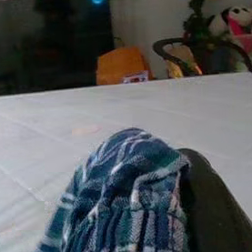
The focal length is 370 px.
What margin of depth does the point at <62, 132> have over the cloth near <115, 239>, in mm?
543 mm.
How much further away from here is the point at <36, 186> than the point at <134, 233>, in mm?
345 mm.
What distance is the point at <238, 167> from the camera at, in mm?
409 mm.
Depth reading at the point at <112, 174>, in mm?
79 mm.
